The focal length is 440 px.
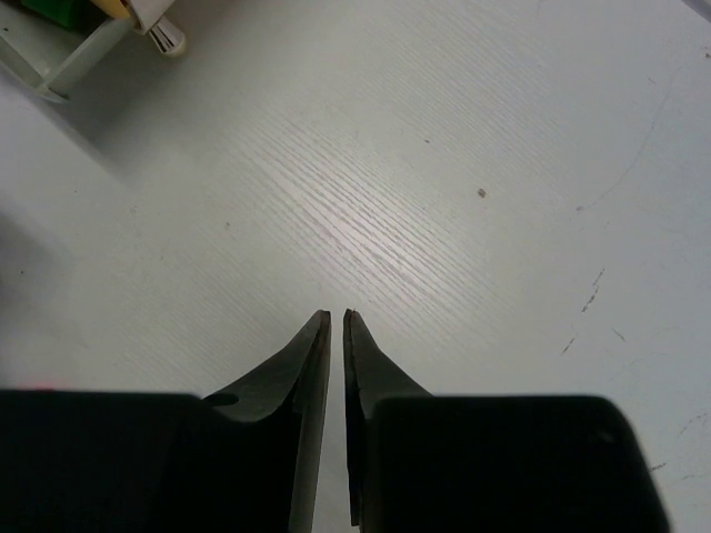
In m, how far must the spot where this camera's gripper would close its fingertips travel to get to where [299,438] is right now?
0.063

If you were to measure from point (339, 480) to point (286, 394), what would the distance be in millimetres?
257

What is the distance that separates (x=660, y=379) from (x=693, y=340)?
38mm

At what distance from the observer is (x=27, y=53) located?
32.3cm

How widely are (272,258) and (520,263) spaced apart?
180 mm

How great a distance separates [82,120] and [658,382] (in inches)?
18.35

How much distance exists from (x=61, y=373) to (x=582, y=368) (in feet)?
1.234

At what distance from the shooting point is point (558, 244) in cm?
31.8

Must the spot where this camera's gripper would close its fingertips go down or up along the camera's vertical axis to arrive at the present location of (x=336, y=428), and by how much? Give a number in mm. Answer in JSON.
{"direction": "down", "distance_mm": 93}

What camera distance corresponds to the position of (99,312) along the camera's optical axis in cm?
31.2

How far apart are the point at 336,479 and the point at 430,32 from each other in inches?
13.24

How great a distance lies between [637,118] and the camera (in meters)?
0.325

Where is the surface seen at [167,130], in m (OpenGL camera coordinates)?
(-0.140, 0.106, -0.321)

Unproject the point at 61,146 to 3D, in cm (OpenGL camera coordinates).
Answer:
(-21.9, 9.5, -32.0)

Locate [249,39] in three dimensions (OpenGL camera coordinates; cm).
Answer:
(-8.0, 17.7, -32.6)

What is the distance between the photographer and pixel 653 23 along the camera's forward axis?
32.9cm

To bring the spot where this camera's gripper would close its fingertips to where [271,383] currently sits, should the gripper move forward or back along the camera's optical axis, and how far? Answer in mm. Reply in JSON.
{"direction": "back", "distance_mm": 63}

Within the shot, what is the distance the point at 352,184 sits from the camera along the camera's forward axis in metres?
0.320

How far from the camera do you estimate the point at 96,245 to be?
31.5 centimetres

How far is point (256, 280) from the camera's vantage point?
31.5cm

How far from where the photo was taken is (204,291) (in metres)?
0.314

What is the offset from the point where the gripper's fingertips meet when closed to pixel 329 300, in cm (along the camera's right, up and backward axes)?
(-1.3, -0.3, -16.5)
